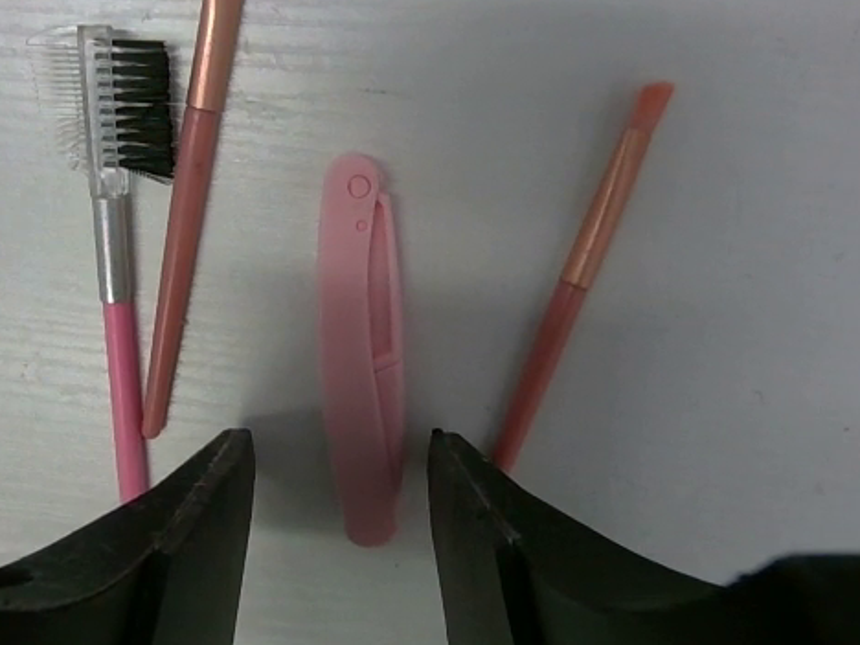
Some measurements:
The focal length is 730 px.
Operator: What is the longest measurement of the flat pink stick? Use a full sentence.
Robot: The actual length of the flat pink stick is close to 8 centimetres.
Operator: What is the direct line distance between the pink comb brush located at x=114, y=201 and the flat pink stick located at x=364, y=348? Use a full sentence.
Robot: The pink comb brush and the flat pink stick are 6 centimetres apart.
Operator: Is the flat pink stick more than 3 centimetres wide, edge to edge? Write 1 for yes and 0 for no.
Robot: 0
